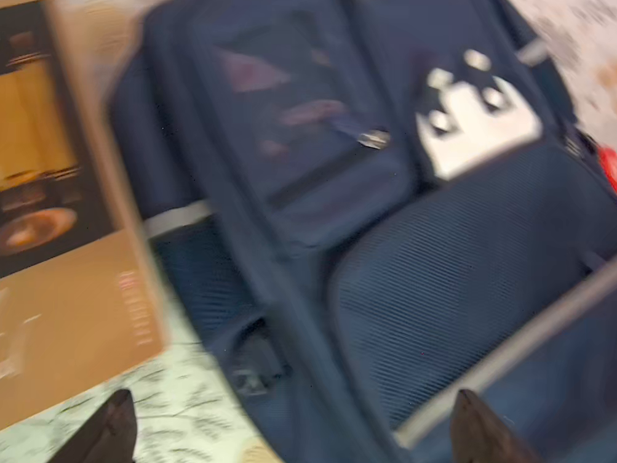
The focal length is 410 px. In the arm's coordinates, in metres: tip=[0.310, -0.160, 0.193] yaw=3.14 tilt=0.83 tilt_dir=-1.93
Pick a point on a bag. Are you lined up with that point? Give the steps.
Bag: pixel (403, 248)
Where the gripper would land if lowered vertically: (182, 349)
Offset right in the image ≈ 0.119 m
Offset up in the image ≈ 0.055 m
Image right, in the arm's axes = (cos(yaw), sin(yaw)) = (cos(3.14), sin(3.14)) = (-1.000, 0.002)
Image up, in the arm's axes = (-sin(yaw), cos(yaw)) = (-0.002, -1.000)
Move = offset right × image right + offset up × image up = 0.119 × (-1.000, 0.002) + 0.055 × (-0.002, -1.000) = (-0.119, -0.055) m
Goal = tip + move = (0.310, -0.160) + (-0.119, -0.055) = (0.191, -0.215) m
Distance to move = √((-0.119)² + (-0.055)²) = 0.131 m
Lined up (within 0.02 m)? 0.131 ≥ 0.02, so no
